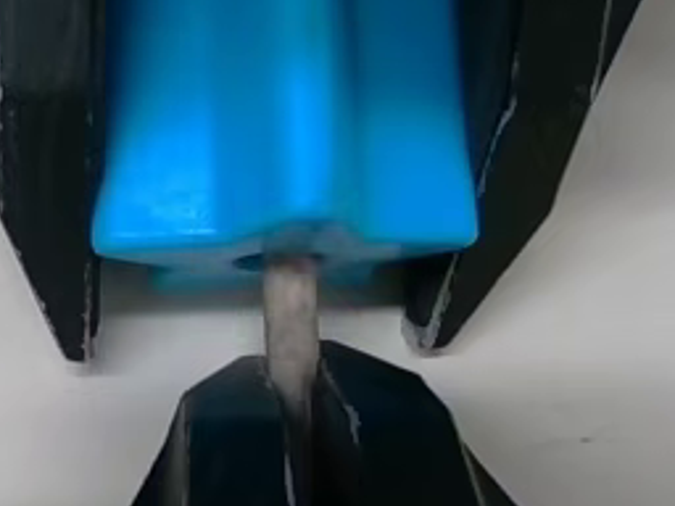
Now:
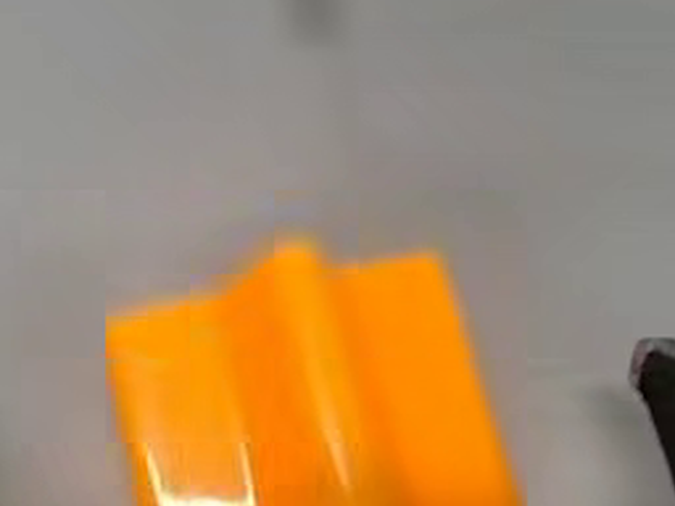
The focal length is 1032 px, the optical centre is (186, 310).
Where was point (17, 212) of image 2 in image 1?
out of view
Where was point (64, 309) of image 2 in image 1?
hidden
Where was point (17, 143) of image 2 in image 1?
out of view
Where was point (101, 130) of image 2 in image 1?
out of view
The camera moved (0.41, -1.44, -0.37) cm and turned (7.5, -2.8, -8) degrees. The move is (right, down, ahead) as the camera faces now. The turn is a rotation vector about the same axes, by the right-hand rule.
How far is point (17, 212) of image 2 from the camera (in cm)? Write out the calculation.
In image 1: out of view, so can't triangulate
Depth by eye ~ 11.6 cm
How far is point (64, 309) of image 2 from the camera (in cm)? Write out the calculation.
In image 1: hidden, so can't triangulate
Depth by eye ~ 11.2 cm
